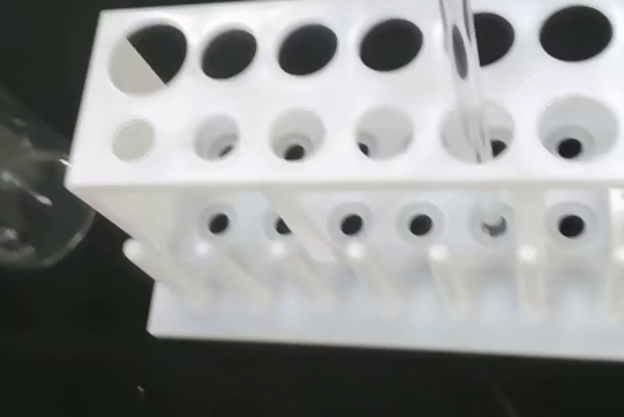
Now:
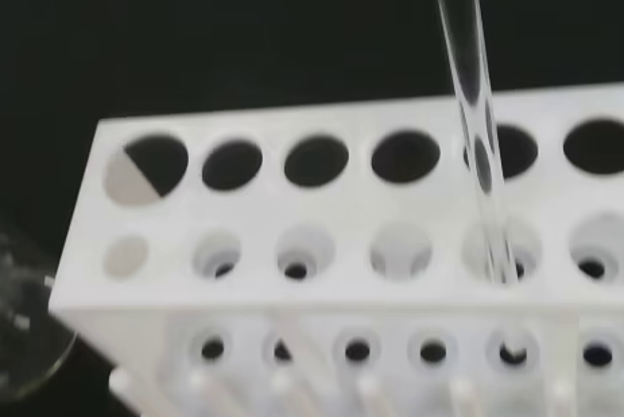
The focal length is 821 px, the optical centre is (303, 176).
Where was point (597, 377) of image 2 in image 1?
[570, 245]
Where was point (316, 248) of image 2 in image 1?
[310, 131]
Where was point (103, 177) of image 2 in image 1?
[108, 66]
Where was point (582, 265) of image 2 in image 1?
[560, 143]
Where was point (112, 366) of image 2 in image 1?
[126, 238]
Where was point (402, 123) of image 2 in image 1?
[388, 12]
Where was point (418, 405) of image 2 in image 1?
[405, 271]
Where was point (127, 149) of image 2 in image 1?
[129, 38]
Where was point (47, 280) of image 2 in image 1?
[62, 161]
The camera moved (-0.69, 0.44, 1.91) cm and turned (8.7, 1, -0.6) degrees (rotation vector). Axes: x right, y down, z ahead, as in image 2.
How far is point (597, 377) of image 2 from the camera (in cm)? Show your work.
Match in image 1: (570, 245)
Lens distortion: small
Without the rotation = (570, 245) rotated by (-8.7, -1, 0.6) degrees = (559, 375)
Disparity in x = 559 − 597 = -38 px
Pixels from centre = 559 − 303 = 256 px
Depth = (focal length × move right − pixels from centre × move ahead) ÷ disparity = (821 × (-0.69) − 256 × 1.91) ÷ (-38) = (-566.49 − 488.96) ÷ (-38) = -1055.45 ÷ (-38) = 27.8 cm
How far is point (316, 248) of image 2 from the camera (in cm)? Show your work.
Match in image 1: (310, 131)
Lens distortion: small
Without the rotation = (310, 131) rotated by (-8.7, -1, 0.6) degrees = (295, 256)
Disparity in x = 295 − 316 = -21 px
Pixels from centre = 295 − 303 = -8 px
Depth = (focal length × move right − pixels from centre × move ahead) ÷ disparity = (821 × (-0.69) − (-8) × 1.91) ÷ (-21) = (-566.49 − (-15.28)) ÷ (-21) = -551.21 ÷ (-21) = 26.2 cm
